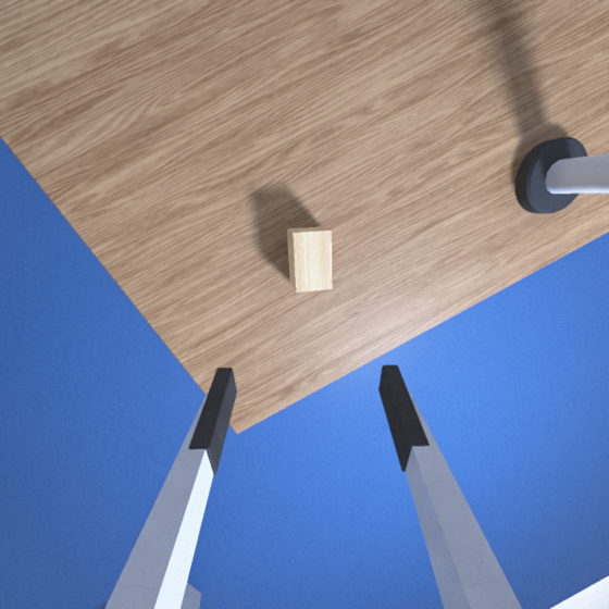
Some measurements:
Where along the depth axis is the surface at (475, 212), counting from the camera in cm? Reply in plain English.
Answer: Seen from the camera, the surface at (475, 212) lies at a depth of 38.7 centimetres.
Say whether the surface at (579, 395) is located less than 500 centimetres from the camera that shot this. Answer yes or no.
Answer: Yes
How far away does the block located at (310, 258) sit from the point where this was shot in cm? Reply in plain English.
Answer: Looking through the camera, the block located at (310, 258) is about 31.9 centimetres away.
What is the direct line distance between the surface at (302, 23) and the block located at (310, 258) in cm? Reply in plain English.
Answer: The actual distance between the surface at (302, 23) and the block located at (310, 258) is close to 22.8 centimetres.
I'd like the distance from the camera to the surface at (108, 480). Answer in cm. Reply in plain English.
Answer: From the lens, the surface at (108, 480) is about 149.6 centimetres away.
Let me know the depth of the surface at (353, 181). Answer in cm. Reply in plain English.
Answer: The surface at (353, 181) sits 34.5 centimetres from the camera.
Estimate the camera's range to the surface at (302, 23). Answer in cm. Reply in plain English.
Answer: From the lens, the surface at (302, 23) is about 28.8 centimetres away.
